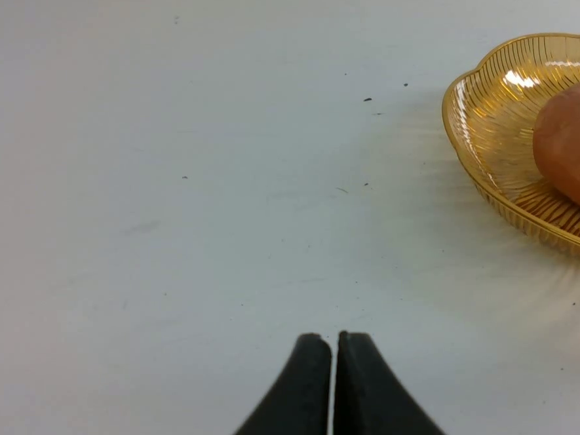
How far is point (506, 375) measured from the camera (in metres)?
0.248

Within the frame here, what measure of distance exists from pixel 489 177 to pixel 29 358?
0.252 m

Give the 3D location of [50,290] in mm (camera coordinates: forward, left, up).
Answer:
(301, 119, -36)

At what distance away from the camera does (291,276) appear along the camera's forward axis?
0.298m

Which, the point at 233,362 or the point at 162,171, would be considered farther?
the point at 162,171

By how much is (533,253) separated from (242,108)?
0.731ft

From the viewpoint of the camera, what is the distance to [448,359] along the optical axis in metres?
0.255

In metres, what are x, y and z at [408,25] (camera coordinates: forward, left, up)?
(0.519, -0.104, 0.169)

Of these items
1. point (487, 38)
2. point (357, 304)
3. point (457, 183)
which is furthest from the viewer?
point (487, 38)

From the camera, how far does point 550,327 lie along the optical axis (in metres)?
0.265

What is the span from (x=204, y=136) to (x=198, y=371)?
7.25 inches

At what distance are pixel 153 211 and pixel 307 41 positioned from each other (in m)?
0.234

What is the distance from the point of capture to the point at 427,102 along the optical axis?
16.50 inches

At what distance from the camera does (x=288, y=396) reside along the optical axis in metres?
0.089

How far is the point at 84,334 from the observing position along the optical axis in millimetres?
279

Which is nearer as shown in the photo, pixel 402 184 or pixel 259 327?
pixel 259 327

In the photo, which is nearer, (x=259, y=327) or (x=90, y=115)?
(x=259, y=327)

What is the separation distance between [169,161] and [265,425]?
313mm

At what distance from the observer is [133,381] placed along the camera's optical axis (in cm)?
25.7

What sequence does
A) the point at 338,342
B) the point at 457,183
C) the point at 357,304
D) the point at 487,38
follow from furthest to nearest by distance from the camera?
1. the point at 487,38
2. the point at 457,183
3. the point at 357,304
4. the point at 338,342

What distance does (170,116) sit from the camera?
0.419 metres

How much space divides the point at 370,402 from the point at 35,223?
29.7cm

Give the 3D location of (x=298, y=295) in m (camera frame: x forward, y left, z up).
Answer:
(0.289, -0.004, -0.038)
